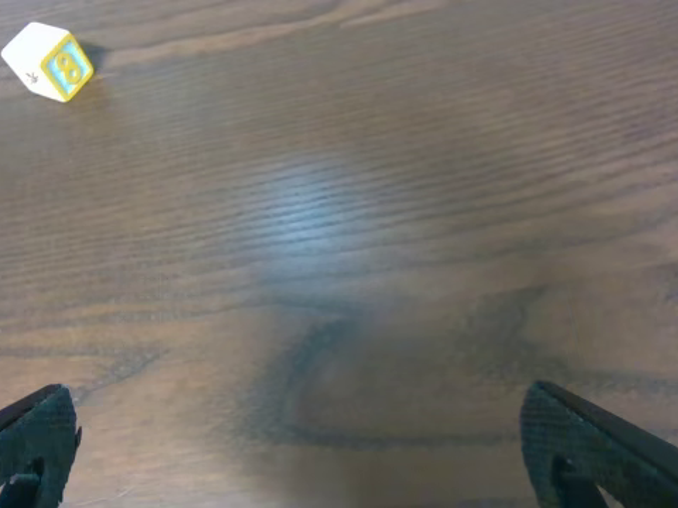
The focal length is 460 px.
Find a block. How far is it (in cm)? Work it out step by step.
Location: (43, 54)
Endpoints: (26, 84), (74, 36)
Size in pixels = √((74 - 26)² + (84 - 36)²) = 68 px
Actual size ≈ 4.0 cm
Depth = focal length · actual size / size in pixels = 460 · 4.0 / 68 = 27.1 cm
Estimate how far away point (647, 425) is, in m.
0.156
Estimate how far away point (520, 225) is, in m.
0.197
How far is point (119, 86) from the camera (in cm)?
27.4
